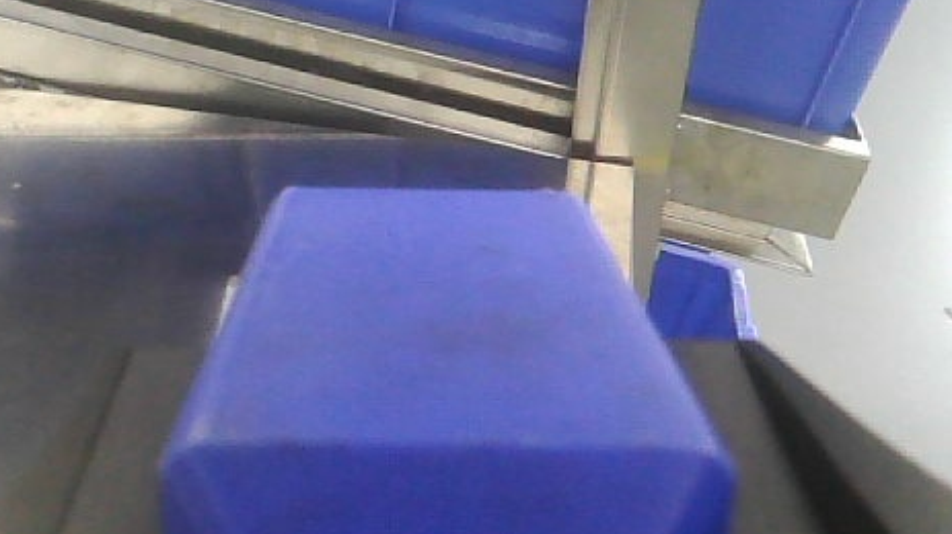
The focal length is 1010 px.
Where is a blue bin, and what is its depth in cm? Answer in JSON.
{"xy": [445, 452], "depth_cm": 7.3}
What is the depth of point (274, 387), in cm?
8.1
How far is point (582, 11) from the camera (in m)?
0.67
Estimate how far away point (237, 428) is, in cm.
7.5
